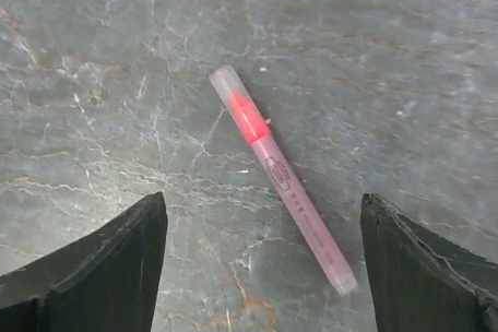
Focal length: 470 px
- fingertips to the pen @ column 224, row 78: 9.9cm.
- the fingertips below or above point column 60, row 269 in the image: Above.
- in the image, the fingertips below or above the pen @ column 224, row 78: Below.
